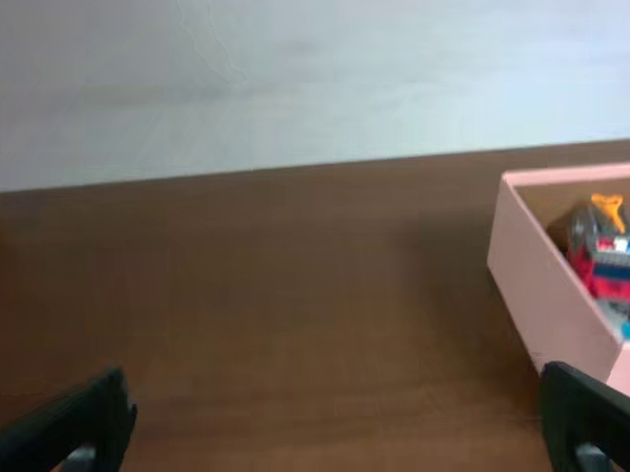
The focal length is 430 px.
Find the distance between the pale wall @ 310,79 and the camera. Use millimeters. 568 mm.
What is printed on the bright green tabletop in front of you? The tabletop is dark brown, not bright green, and no print is visible on it.
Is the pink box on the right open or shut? The pink box is open at the top.
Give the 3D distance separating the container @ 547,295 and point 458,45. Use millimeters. 379 mm.
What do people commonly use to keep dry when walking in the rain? An umbrella
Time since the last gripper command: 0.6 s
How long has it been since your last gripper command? 0.6 s
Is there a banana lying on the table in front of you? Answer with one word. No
